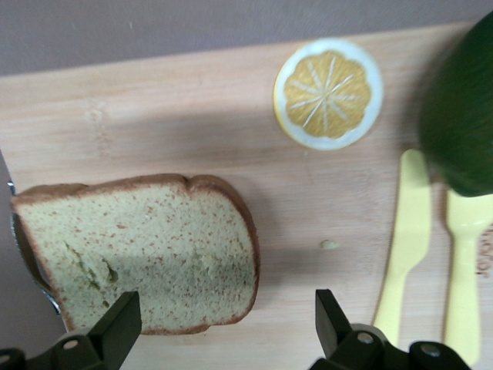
<question>What's the approach distance from the fingertips to the lemon slice @ (x=330, y=92)? Spell it out.</question>
<answer>one centimetre</answer>
<question>How would you describe where the green fruit @ (x=462, y=115) is, relative to the fingers, on all three gripper axes? Spell it out.</question>
<answer>ten centimetres to the right, then nine centimetres up, then three centimetres back</answer>
<question>Gripper needs to go left or right to reach the lemon slice @ (x=330, y=92)?</question>
<answer>right</answer>
<question>in gripper frame, up/down to the lemon slice @ (x=330, y=92)? Spell it out.</question>
<answer>eleven centimetres up</answer>
